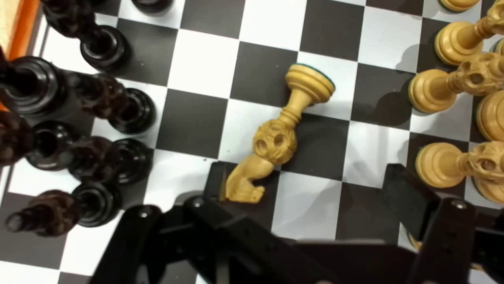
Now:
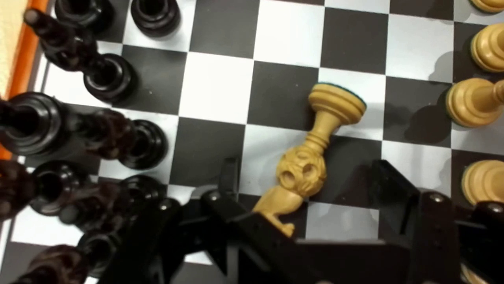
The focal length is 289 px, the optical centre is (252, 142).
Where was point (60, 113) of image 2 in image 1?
[57, 78]
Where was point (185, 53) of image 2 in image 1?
[176, 30]
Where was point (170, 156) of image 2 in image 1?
[157, 124]
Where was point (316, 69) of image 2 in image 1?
[296, 52]
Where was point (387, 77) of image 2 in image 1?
[359, 64]
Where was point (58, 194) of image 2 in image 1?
[53, 150]
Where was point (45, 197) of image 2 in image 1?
[41, 152]
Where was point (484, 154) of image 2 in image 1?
[437, 137]
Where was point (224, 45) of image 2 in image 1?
[213, 24]
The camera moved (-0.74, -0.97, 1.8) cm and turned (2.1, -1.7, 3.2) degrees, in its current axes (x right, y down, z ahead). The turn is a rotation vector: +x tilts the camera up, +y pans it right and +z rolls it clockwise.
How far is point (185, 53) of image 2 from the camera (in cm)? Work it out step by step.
Match in image 1: (176, 30)
Lens distortion: small
With the camera's turn undone = (176, 30) rotated by (-2.1, 1.7, -3.2) degrees = (180, 47)
Disparity in y = 47 - 53 = -6 px, too small to triangulate
Depth by eye ≈ 17.3 cm
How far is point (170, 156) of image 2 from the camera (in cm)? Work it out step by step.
Match in image 1: (157, 124)
Lens distortion: small
With the camera's turn undone = (157, 124) rotated by (-2.1, 1.7, -3.2) degrees = (166, 140)
Disparity in y = 140 - 156 = -16 px
Pixels from centre = 140 - 142 = -2 px
Depth = (focal length × move down - pixels from centre × move ahead) / disparity = (289 × (-0.97) - (-2) × 1.8) / (-16) = (-280.33 - (-3.6)) / (-16) = -276.73 / (-16) = 17.3 cm
